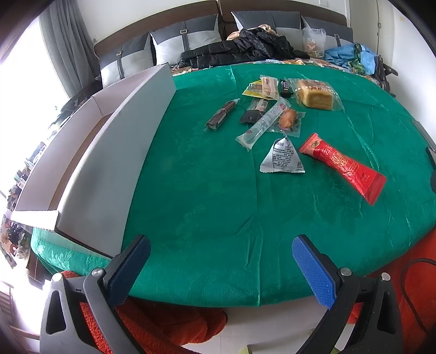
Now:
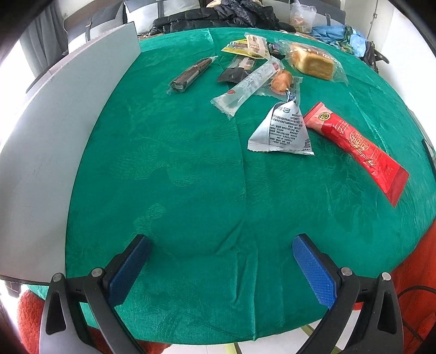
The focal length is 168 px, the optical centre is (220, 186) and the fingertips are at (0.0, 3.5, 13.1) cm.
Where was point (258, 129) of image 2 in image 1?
[266, 157]
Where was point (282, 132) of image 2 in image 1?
[280, 159]
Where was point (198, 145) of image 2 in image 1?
[228, 169]
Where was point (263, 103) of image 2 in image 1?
[271, 138]
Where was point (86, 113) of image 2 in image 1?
[141, 142]
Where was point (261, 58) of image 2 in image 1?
[273, 99]
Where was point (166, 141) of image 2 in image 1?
[206, 166]
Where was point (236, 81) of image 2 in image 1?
[253, 121]
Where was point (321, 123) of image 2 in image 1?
[312, 149]
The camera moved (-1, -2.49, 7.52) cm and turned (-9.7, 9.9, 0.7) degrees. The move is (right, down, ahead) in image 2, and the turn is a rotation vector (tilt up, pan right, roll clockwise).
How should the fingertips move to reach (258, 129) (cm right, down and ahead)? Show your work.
Match in image 1: (266, 157)
Lens distortion: small
With the camera's turn undone = (266, 157) rotated by (9.7, -9.9, -0.7) degrees = (237, 128)
Shift in x = 237 − 258 = -21 px
Pixels from centre = 237 − 220 = 17 px
Depth = (focal length × move right − pixels from centre × move ahead) ÷ shift = (168 × (-1) − 17 × 7.52) ÷ (-21) = (-168 − 127.84) ÷ (-21) = -295.84 ÷ (-21) = 14.1 cm
Right of the camera ≈ 3.4 cm
Down from the camera ≈ -5.1 cm
From the fingertips = (right, down, depth) − fingertips = (3.4, -5.1, 14.1) − (0.0, 3.5, 13.1) = (3.4, -8.6, 1.0) cm
Would the fingertips close on that exact spot? no
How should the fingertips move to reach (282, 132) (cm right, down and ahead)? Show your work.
Match in image 1: (280, 159)
Lens distortion: small
With the camera's turn undone = (280, 159) rotated by (9.7, -9.9, -0.7) degrees = (250, 130)
Shift in x = 250 − 282 = -32 px
Pixels from centre = 250 − 220 = 30 px
Depth = (focal length × move right − pixels from centre × move ahead) ÷ shift = (168 × (-1) − 30 × 7.52) ÷ (-32) = (-168 − 225.6) ÷ (-32) = -393.6 ÷ (-32) = 12.3 cm
Right of the camera ≈ 5.0 cm
Down from the camera ≈ -4.3 cm
From the fingertips = (right, down, depth) − fingertips = (5.0, -4.3, 12.3) − (0.0, 3.5, 13.1) = (5.0, -7.8, -0.8) cm
Would the fingertips close on that exact spot? no
